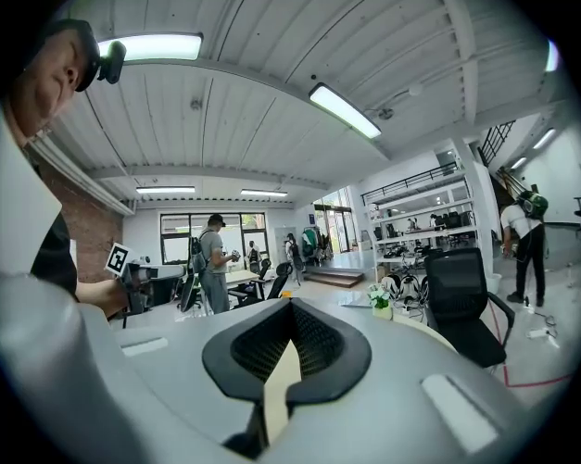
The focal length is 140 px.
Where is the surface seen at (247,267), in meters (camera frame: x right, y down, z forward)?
(-1.445, 1.198, 4.555)

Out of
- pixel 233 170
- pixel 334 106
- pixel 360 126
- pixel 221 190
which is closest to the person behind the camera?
pixel 334 106

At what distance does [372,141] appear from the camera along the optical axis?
6.657 feet

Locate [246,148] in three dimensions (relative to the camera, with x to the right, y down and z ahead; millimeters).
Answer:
(-730, -1396, 2074)

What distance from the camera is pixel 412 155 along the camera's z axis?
2103 millimetres

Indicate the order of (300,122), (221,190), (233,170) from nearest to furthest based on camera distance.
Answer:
1. (300,122)
2. (233,170)
3. (221,190)

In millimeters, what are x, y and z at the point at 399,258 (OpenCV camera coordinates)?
(2012, 501, 2168)

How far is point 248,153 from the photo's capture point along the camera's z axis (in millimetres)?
2219

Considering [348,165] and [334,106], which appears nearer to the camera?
[334,106]

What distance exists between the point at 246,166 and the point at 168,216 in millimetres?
3135

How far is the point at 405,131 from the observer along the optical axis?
69.34 inches

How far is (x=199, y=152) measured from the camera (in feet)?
6.19

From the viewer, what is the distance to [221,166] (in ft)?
7.95

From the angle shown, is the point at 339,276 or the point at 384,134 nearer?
the point at 384,134

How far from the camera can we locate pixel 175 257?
353.7cm

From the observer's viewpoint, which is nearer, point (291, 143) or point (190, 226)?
point (291, 143)

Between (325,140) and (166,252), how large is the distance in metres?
5.06

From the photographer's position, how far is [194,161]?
2.08 metres

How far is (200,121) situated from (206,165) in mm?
1063

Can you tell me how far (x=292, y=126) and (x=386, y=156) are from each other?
2.13m

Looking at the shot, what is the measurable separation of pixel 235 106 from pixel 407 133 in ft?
9.60

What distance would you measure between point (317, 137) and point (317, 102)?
104.7 centimetres

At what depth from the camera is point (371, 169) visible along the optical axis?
9.716ft
